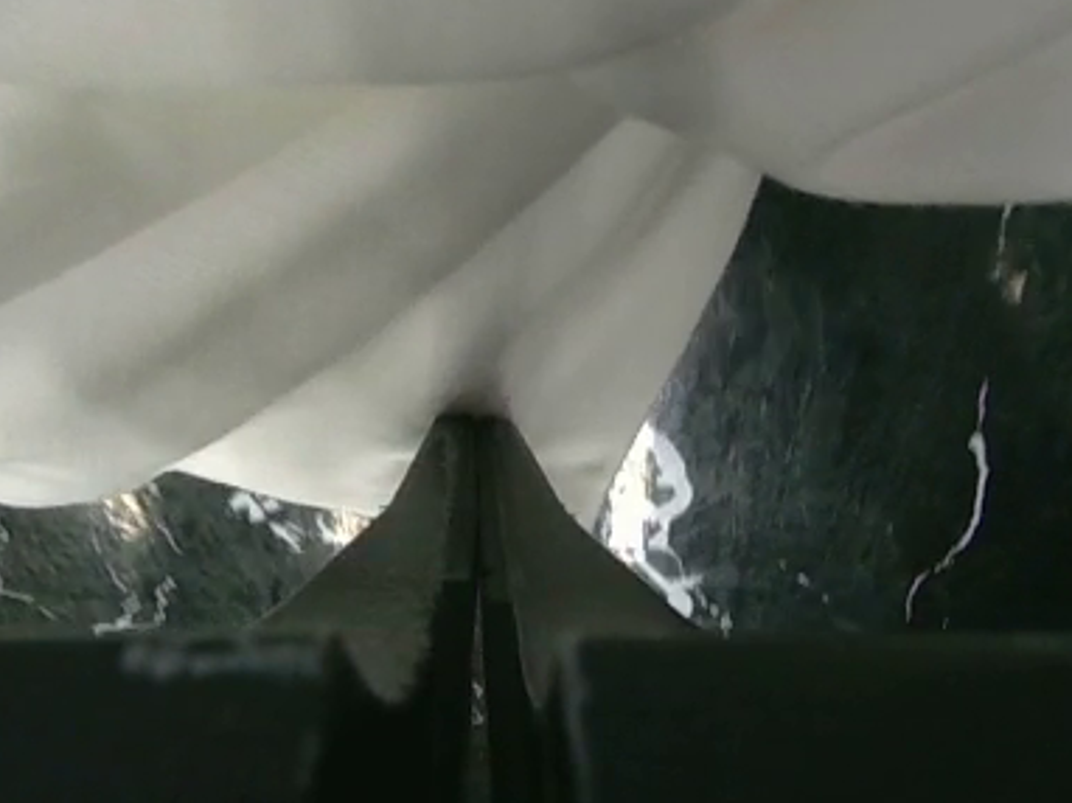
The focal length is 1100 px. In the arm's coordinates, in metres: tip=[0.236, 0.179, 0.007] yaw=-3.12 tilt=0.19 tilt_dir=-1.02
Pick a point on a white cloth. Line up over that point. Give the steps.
White cloth: pixel (203, 46)
Where the gripper would land: (478, 441)
Gap right in the image ~ -0.026 m
Gap up in the image ~ 0.062 m
Image right, in the arm's axes = (cos(yaw), sin(yaw)) = (cos(-3.12), sin(-3.12)) = (-1.000, -0.022)
Image up, in the arm's axes = (-sin(yaw), cos(yaw)) = (0.022, -1.000)
Move = gap right * image right + gap up * image up = -0.026 * (-1.000, -0.022) + 0.062 * (0.022, -1.000) = (0.027, -0.061) m
Goal = tip + move = (0.236, 0.179) + (0.027, -0.061) = (0.263, 0.118) m
Length of the move = sqrt(0.027**2 + (-0.061)**2) = 0.067 m
Lined up before the move (within 0.02 m)? 0.067 >= 0.02, so no
